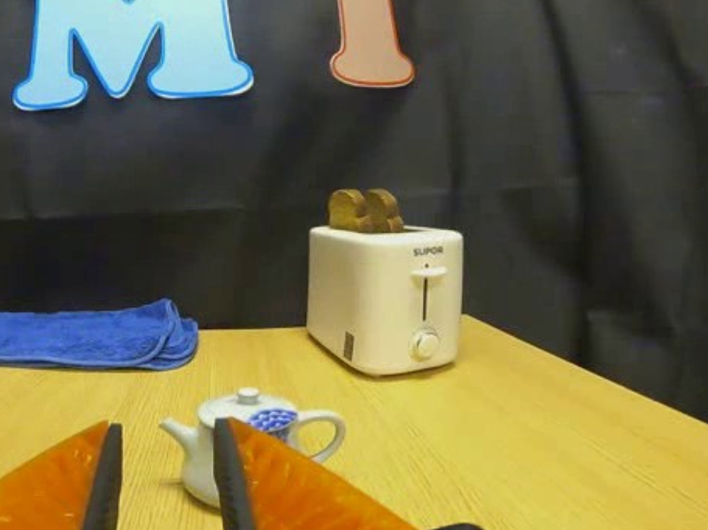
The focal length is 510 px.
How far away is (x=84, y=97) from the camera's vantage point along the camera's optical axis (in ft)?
1.875

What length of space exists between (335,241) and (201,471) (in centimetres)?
35.0

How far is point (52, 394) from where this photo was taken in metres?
0.405

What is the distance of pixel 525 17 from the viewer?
0.753m

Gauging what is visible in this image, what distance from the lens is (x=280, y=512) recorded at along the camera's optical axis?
9.8 centimetres

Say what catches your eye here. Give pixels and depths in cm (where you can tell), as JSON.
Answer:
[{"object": "white toaster", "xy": [385, 303], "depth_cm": 49.6}, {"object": "wooden table", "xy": [564, 481]}, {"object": "folded blue cloth", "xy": [66, 336], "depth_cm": 51.2}]

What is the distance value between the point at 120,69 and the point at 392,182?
0.442 metres

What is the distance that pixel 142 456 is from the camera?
325 millimetres

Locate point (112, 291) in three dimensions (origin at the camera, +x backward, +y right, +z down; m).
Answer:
(-0.628, -0.328, 0.047)

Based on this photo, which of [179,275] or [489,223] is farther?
[489,223]

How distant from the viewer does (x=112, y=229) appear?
61.2cm

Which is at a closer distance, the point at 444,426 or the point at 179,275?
the point at 444,426

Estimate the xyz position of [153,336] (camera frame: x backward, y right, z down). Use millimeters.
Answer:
(-532, -224, 97)

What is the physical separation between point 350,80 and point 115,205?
16.13 inches

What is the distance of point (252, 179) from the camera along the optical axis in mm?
667

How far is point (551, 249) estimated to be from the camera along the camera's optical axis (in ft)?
2.526

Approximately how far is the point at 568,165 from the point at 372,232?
407 millimetres

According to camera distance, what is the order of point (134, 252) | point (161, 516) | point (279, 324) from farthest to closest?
point (279, 324) > point (134, 252) > point (161, 516)
